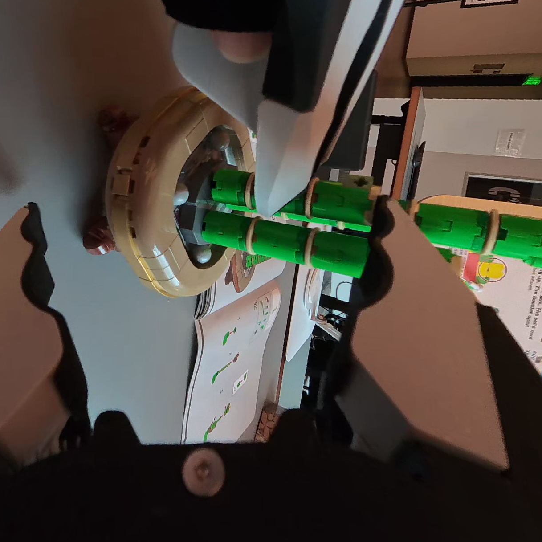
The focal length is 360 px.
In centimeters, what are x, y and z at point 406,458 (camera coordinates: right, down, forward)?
(2.1, 3.0, 6.9)

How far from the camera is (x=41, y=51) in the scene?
0.384ft

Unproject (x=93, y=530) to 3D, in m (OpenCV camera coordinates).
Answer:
(-0.023, 0.032, 0.046)

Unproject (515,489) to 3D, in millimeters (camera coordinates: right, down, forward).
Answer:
(33, 30, 64)

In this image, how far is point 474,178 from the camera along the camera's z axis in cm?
411.5

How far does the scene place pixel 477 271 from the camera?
0.49 metres

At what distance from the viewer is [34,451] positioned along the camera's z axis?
0.209 feet

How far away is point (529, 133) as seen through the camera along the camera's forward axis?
3953 mm

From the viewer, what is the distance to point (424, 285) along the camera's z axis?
0.316 ft

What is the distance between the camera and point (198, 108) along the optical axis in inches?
5.56

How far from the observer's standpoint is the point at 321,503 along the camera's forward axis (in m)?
0.05

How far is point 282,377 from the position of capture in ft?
1.96
